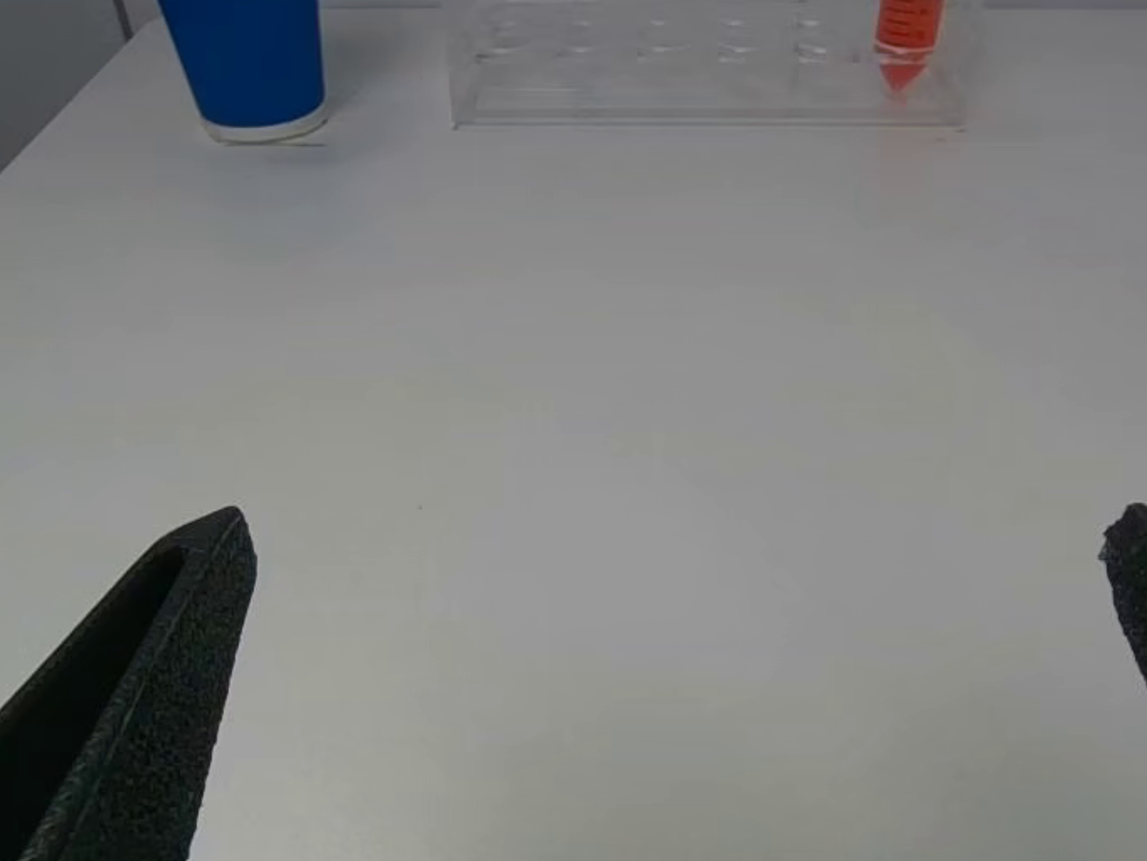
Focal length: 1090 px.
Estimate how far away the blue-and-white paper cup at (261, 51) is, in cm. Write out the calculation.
Real size ≈ 6.1 cm
Opposite edges: (180, 59), (320, 47)
Size in the image = √((320 − 180)² + (59 − 47)²) = 141 px
Depth = focal length × real size / size in the image = 1090 × 6.1 / 141 = 47.2 cm
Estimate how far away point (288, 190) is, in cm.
47.5
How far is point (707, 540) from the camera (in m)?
0.31
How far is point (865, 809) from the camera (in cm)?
24.3
